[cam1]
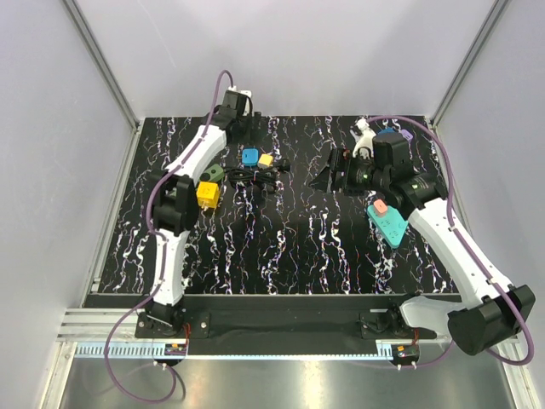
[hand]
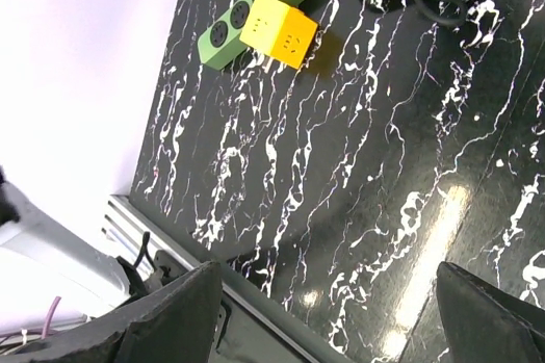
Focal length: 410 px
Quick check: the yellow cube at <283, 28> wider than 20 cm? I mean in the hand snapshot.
No.

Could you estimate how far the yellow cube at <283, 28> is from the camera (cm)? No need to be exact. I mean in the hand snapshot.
46

